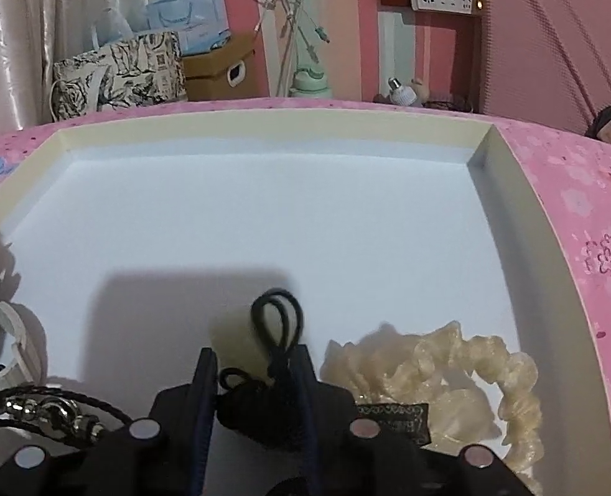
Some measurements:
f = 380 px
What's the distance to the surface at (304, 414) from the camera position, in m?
Approx. 0.087m.
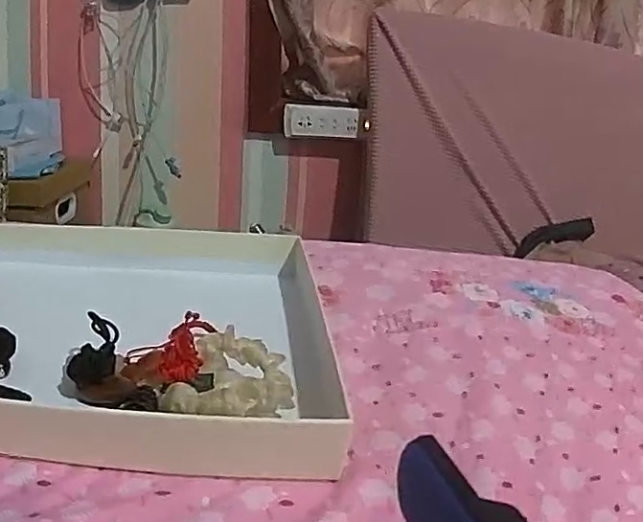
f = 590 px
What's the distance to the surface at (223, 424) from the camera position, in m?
Approx. 0.234m.
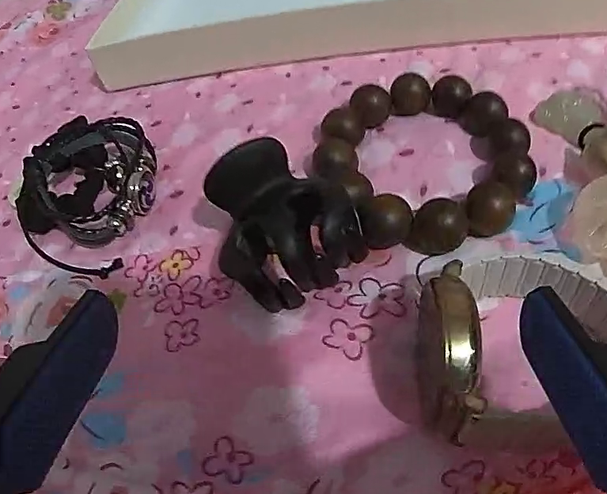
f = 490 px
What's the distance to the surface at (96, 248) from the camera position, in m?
Approx. 0.204m.
